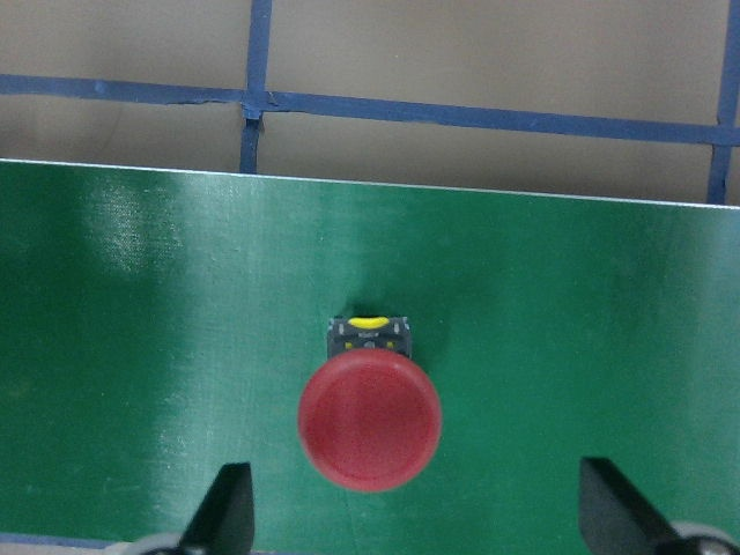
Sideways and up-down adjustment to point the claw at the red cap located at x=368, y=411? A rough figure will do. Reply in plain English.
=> Move the gripper 13 millimetres left and 10 millimetres up.
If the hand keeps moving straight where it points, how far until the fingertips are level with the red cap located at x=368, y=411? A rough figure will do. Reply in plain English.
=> The red cap located at x=368, y=411 is 22 millimetres ahead.
